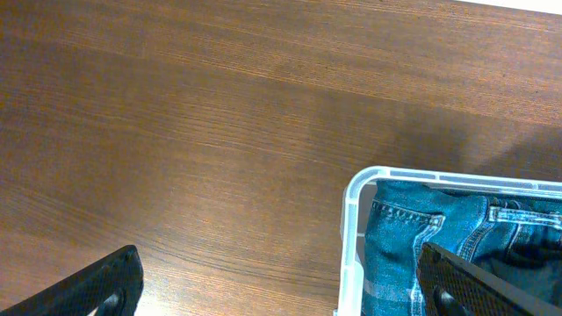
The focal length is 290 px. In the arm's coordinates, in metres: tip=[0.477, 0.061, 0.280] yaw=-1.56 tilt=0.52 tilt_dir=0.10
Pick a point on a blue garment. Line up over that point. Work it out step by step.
Blue garment: pixel (483, 226)
Spot straight below the gripper: (291, 197)
Error right in the picture ≈ 0.180 m
Error up in the picture ≈ -0.017 m
Picture right, in the arm's axes = (cos(yaw), sin(yaw)) = (cos(-1.56), sin(-1.56)) = (0.011, -1.000)
Picture up, in the arm's axes = (-sin(yaw), cos(yaw)) = (1.000, 0.011)
Move = error right · picture right + error up · picture up = 0.180 · (0.011, -1.000) + (-0.017) · (1.000, 0.011) = (-0.015, -0.180) m
Goal = tip + move = (0.477, 0.061) + (-0.015, -0.180) = (0.462, -0.119) m
Distance to move = √((-0.015)² + (-0.180)²) = 0.181 m
Lined up before the move (within 0.02 m)? 0.181 ≥ 0.02, so no
